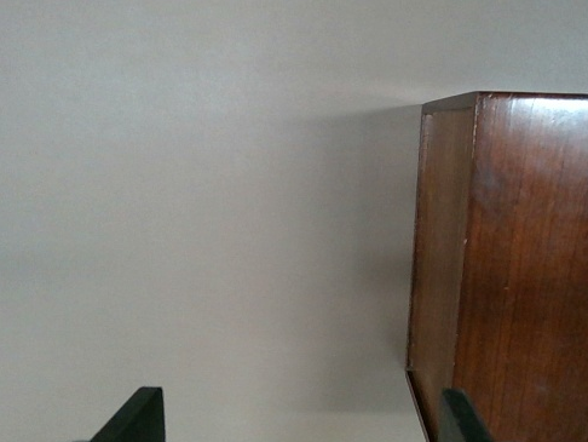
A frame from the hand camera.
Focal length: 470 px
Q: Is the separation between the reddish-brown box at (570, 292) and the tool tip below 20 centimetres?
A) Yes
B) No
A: B) No
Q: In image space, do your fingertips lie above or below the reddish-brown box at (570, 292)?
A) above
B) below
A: B) below
